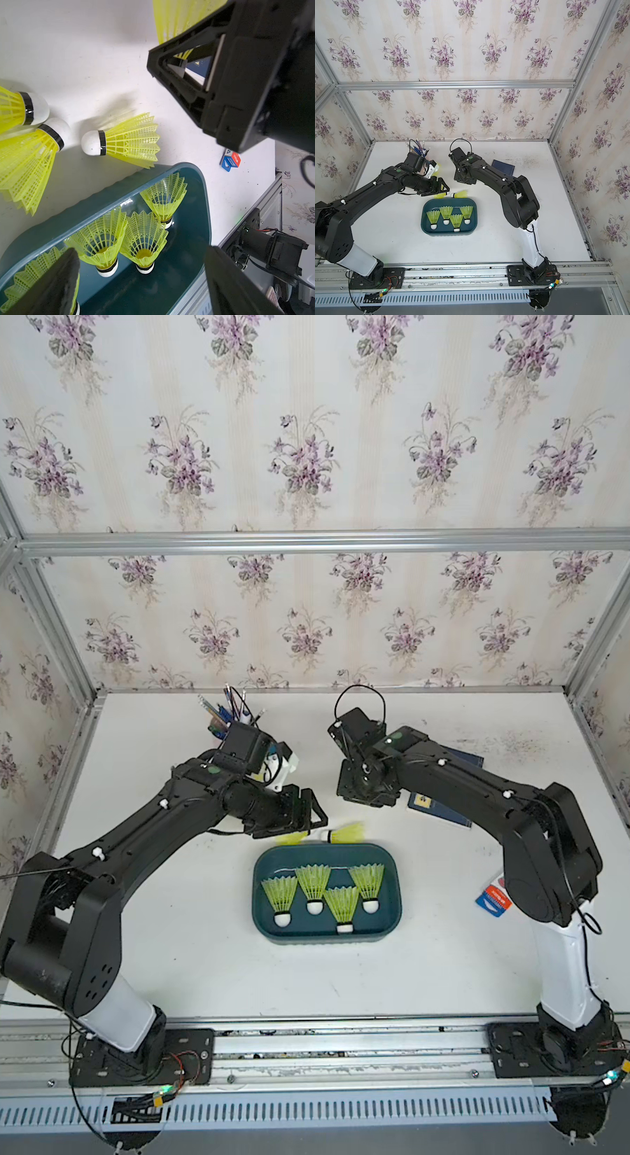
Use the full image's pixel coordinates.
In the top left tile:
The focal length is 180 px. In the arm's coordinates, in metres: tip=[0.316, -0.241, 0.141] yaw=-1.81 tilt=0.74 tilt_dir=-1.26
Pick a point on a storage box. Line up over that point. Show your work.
Storage box: at (202, 213)
Going straight down, the gripper lands at: (97, 214)
Error right in the picture ≈ 0.160 m
Error up in the picture ≈ -0.045 m
Picture right, in the arm's axes = (cos(yaw), sin(yaw)) = (cos(-1.81), sin(-1.81)) = (-0.237, -0.972)
Picture up, in the arm's axes = (-sin(yaw), cos(yaw)) = (0.972, -0.237)
Move = error right × picture right + error up × picture up = 0.160 × (-0.237, -0.972) + (-0.045) × (0.972, -0.237) = (-0.082, -0.145) m
Target = tip + move = (0.316, -0.241) + (-0.082, -0.145) = (0.234, -0.386) m
Distance to move = √((-0.082)² + (-0.145)²) = 0.167 m
Lined up to begin with (within 0.02 m)? 0.167 ≥ 0.02, so no
